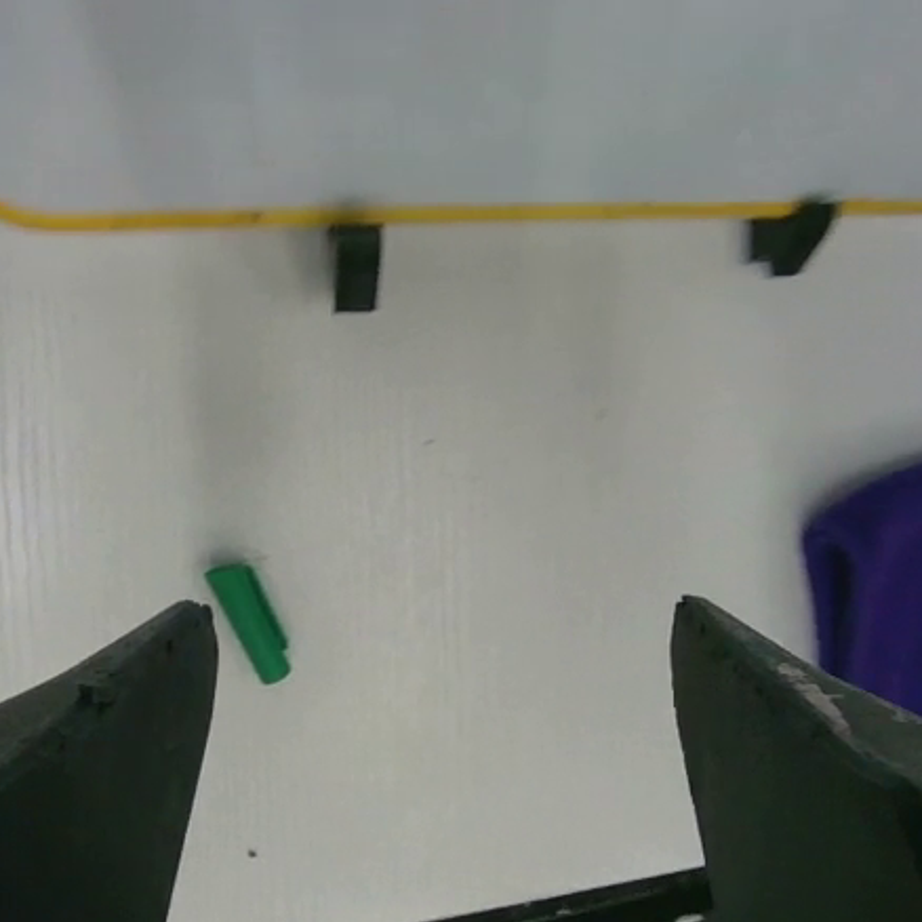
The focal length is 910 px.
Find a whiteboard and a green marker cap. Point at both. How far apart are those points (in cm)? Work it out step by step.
Whiteboard: at (112, 114), depth ≈ 20.8 cm
Green marker cap: at (236, 584), depth ≈ 28.4 cm
Offset across the image ≈ 11.5 cm
Depth offset = 28.4 − 20.8 = 7.6 cm
Distance = √(offset across the image² + depth offset²) = √(11.5² + 7.6²) = 13.8 cm
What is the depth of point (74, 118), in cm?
20.6
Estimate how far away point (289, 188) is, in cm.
23.9
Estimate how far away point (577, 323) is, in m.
0.31
